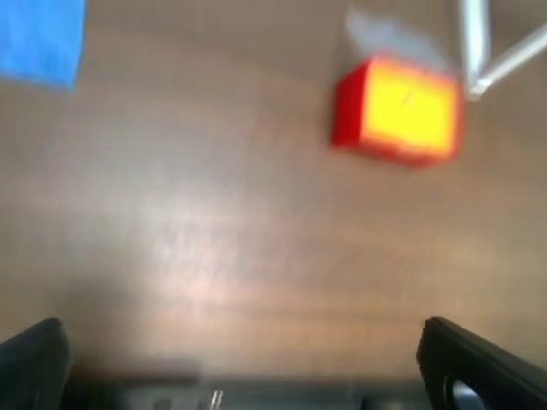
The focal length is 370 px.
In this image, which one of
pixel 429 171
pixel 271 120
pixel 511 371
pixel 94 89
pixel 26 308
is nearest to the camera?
pixel 511 371

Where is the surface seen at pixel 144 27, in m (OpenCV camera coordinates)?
(-0.124, -0.171, 0.344)

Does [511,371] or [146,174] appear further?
[146,174]

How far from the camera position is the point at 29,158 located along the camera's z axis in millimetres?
294

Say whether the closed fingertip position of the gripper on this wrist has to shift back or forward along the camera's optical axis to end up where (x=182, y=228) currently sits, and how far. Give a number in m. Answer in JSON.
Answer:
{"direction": "forward", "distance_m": 0.249}

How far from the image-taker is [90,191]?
31.3 centimetres

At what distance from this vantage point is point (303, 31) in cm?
41.9

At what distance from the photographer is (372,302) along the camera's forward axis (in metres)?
0.43

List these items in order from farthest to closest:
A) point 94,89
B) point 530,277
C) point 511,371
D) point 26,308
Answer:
point 530,277 → point 94,89 → point 26,308 → point 511,371

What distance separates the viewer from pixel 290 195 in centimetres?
39.5

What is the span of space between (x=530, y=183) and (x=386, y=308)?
0.970 ft

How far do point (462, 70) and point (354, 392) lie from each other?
42.7 cm

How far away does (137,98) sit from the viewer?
1.103 feet

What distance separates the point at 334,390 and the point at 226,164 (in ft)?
0.86

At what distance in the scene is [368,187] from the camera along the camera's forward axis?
1.433 ft

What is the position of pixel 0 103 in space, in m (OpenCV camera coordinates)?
(-0.230, -0.087, 0.288)

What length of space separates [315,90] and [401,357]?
31.8 centimetres

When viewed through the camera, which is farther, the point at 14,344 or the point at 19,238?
the point at 19,238

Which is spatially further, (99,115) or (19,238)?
(99,115)

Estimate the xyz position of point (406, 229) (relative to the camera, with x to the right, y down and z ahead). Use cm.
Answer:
(15.5, 2.9, 45.5)

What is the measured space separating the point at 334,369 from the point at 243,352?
4.19 inches

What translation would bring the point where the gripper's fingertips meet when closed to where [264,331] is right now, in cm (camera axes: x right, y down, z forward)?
(0.1, 9.1, 27.5)

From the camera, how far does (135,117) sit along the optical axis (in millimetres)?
334

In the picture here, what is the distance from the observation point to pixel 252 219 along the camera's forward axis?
37.5cm

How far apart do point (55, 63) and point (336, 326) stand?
1.239 feet

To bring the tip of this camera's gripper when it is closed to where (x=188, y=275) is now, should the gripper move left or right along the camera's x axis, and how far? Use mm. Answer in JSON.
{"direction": "left", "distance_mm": 71}

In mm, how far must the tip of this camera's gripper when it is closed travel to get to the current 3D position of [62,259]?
266
